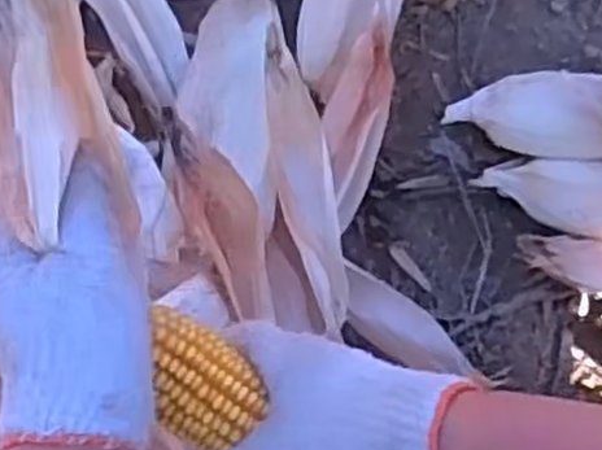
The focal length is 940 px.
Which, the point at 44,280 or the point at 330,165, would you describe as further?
the point at 330,165

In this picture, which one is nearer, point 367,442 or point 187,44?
point 367,442

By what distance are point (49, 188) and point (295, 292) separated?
331 mm

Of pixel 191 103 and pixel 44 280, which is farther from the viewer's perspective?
pixel 191 103

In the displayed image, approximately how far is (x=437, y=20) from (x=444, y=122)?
0.266 feet

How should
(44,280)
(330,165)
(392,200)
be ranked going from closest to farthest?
(44,280), (330,165), (392,200)

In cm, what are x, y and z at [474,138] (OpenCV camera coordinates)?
(13.5, -6.8, 73.1)

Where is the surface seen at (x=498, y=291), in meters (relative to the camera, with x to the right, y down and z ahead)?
(0.152, 0.051, 0.726)

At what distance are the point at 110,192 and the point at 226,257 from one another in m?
0.248

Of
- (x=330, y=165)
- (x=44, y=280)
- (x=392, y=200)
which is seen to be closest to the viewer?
(x=44, y=280)

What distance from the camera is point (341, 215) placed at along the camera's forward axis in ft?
2.219

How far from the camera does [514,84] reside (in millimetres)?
688

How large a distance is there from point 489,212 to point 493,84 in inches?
3.86

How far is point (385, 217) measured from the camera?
72.4 centimetres

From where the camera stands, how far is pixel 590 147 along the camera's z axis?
678mm

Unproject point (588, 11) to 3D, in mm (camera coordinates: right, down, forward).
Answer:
(231, -172, 742)

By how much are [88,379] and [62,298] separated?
32mm

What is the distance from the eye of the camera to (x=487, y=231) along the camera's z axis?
72.3 cm

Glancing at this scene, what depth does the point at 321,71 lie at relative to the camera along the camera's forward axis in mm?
699

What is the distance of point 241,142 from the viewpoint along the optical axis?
66.2 cm

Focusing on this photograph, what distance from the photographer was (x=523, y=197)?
0.712 metres

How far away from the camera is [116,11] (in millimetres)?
685

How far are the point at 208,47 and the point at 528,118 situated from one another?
0.799 ft
